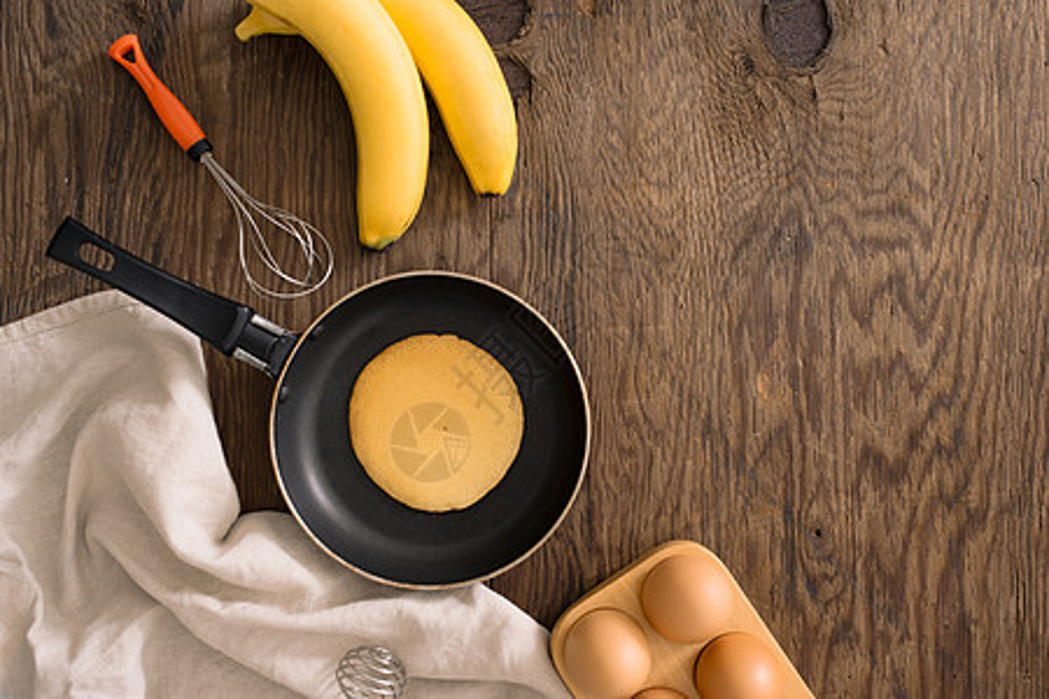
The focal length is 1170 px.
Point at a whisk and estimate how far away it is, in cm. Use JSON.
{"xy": [234, 189], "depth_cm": 60.3}
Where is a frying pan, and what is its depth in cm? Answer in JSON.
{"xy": [327, 406], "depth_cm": 60.7}
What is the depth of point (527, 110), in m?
0.61
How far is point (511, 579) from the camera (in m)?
0.60
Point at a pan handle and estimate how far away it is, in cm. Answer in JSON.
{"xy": [175, 299], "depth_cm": 55.7}
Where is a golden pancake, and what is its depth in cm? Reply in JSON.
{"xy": [437, 422], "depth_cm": 60.0}
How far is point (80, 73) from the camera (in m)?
0.61
